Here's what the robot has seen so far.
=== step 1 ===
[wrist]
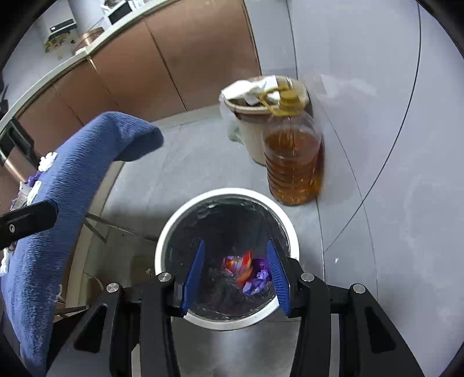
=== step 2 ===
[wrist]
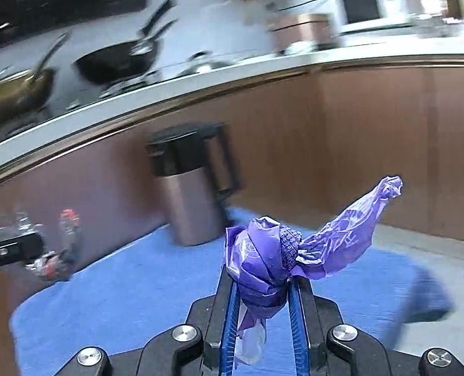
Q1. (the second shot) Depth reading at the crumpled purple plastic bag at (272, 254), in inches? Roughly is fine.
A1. 4 in

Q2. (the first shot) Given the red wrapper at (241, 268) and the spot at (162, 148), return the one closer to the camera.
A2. the red wrapper at (241, 268)

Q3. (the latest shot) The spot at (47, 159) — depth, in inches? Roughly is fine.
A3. 24 in

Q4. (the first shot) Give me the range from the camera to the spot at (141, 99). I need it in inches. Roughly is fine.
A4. 33 in

